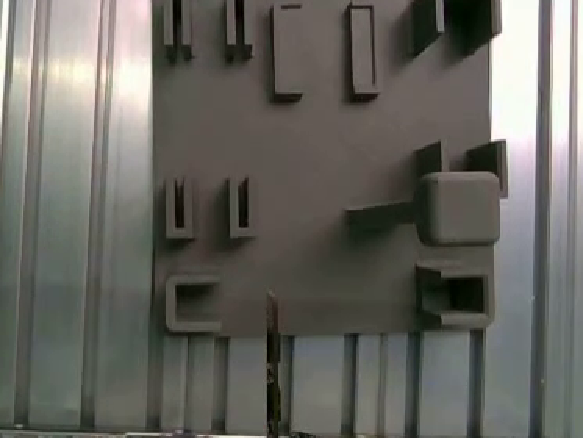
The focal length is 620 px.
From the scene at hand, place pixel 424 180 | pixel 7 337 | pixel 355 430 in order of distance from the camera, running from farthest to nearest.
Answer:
pixel 355 430, pixel 7 337, pixel 424 180

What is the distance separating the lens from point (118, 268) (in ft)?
1.20

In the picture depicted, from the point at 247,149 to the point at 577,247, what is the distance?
21.7 cm

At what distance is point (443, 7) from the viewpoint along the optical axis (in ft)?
1.25

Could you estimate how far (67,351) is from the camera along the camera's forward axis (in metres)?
0.36

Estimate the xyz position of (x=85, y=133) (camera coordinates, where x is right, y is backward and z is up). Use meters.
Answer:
(-0.125, -0.365, 0.052)

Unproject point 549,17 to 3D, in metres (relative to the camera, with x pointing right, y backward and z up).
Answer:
(0.165, -0.408, 0.129)

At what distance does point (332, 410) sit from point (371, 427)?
2.7 cm

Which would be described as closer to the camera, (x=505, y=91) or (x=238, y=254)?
(x=238, y=254)

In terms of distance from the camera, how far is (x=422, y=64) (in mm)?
389

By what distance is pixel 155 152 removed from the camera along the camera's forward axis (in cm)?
36.6

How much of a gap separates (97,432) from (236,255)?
0.13 meters

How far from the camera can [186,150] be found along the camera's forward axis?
36.8cm

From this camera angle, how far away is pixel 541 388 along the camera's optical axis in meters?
0.40

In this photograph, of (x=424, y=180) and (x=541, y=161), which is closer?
(x=424, y=180)

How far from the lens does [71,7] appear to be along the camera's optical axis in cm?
36.6

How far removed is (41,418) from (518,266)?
12.06 inches

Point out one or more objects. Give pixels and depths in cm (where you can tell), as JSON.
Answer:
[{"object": "tray", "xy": [316, 147], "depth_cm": 37.9}, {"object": "ram", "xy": [272, 359]}]
